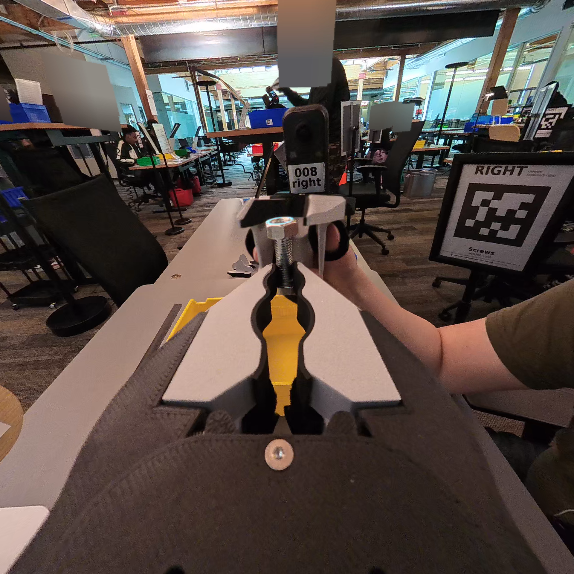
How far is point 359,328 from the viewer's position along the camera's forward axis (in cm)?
8.7

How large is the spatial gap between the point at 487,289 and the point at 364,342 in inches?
75.39

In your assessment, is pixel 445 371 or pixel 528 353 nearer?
pixel 528 353

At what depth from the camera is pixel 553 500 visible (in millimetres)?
320

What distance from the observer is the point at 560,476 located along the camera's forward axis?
1.047ft

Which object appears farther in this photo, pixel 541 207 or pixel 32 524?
pixel 541 207

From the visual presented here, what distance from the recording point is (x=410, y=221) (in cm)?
308.8

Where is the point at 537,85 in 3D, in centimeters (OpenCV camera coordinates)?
(513.6, -413.1, 493.4)

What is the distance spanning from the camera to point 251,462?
0.049 meters

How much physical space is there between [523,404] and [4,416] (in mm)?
828

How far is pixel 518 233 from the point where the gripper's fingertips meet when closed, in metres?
0.750

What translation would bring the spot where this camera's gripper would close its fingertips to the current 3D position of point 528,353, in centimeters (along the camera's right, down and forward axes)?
(29.7, 9.6, 14.3)

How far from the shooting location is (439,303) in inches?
67.89

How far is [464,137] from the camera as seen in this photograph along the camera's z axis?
4794 millimetres

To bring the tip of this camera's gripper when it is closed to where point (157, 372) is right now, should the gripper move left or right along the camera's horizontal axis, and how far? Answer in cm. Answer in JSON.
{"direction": "left", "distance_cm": 3.8}

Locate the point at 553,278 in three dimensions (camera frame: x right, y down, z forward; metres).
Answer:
(1.703, -0.056, 1.541)

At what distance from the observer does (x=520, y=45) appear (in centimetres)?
495.0

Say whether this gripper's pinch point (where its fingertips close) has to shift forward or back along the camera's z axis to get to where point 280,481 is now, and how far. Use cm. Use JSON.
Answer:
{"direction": "back", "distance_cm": 10.6}

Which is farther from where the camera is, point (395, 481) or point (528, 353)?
point (528, 353)

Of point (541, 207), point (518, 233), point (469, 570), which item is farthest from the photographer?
point (518, 233)

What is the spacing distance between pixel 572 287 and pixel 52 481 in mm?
713

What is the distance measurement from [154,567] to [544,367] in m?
0.416

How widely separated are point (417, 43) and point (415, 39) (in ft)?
0.348

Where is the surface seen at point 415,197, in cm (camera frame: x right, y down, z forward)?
(211.0, -147.5, 396.7)

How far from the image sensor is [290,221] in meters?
0.127

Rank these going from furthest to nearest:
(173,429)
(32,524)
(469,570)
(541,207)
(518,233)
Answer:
(518,233), (541,207), (32,524), (173,429), (469,570)

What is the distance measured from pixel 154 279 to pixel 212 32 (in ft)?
19.891
